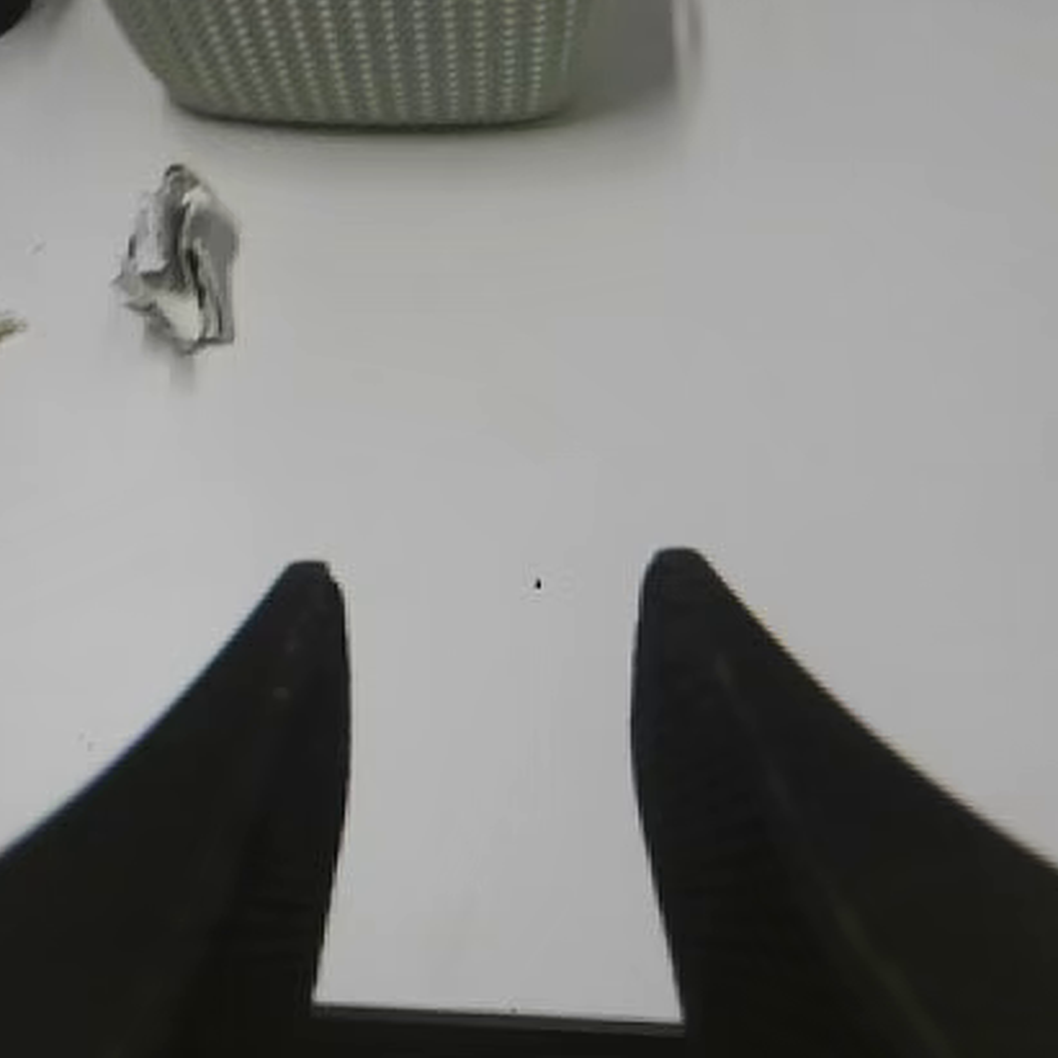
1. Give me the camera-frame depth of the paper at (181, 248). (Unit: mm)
438 mm
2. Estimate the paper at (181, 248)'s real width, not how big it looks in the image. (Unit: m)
0.036 m
